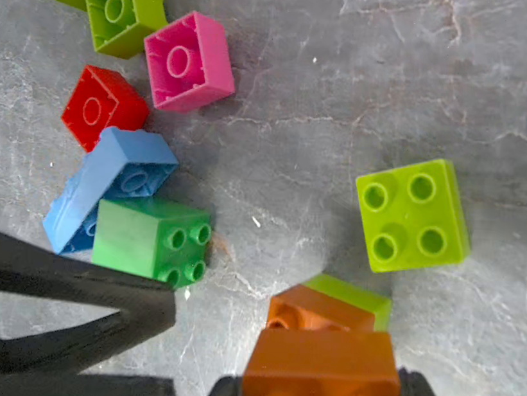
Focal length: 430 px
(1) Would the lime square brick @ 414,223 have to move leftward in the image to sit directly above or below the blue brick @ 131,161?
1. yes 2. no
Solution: 1.
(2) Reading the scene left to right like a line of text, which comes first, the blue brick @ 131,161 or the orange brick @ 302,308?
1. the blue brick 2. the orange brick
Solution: 1.
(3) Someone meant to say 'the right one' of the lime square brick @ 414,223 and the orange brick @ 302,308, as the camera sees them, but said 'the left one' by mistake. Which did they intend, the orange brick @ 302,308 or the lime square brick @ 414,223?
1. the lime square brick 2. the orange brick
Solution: 1.
